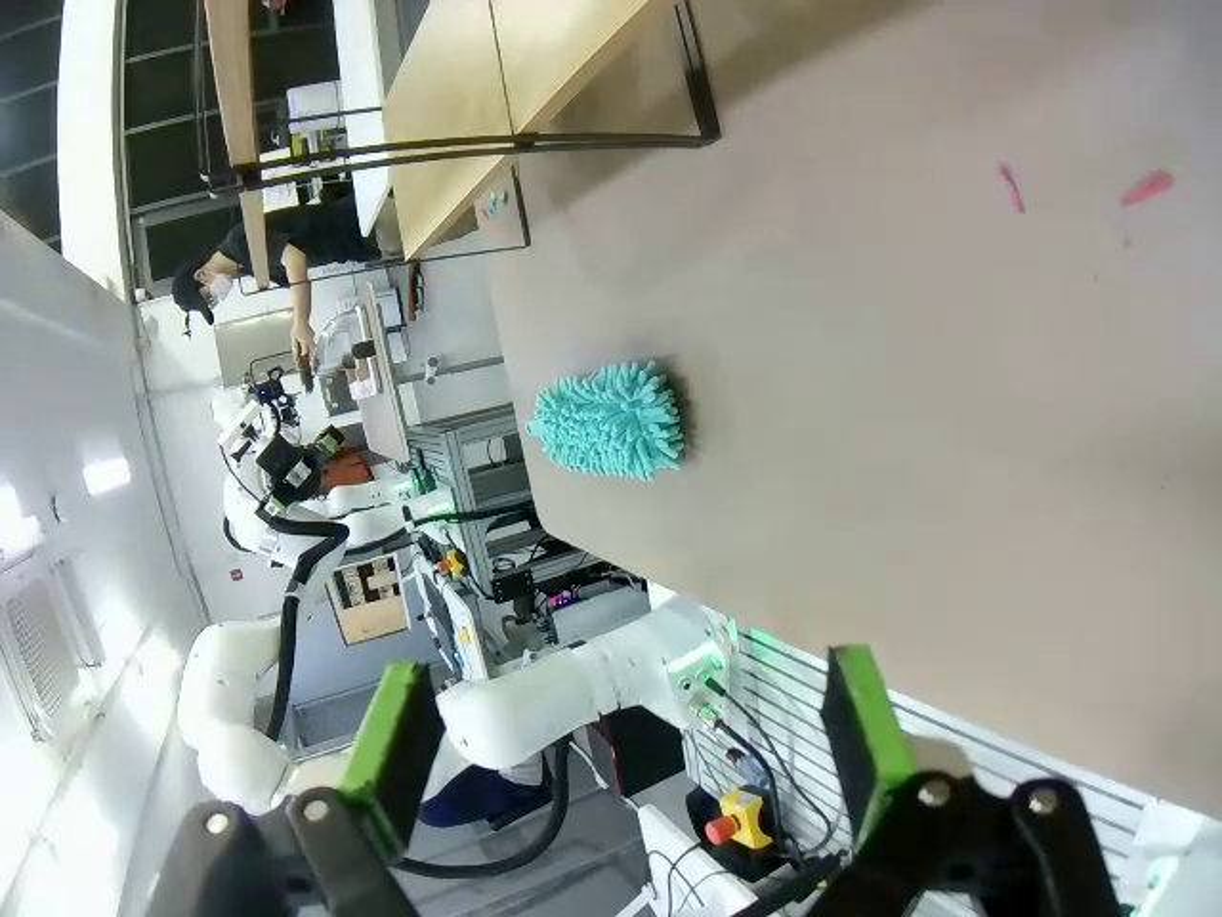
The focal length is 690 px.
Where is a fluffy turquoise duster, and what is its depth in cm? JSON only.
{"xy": [608, 421], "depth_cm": 66.9}
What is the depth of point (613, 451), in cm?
68.0
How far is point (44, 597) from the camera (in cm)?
228.1
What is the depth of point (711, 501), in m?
0.624
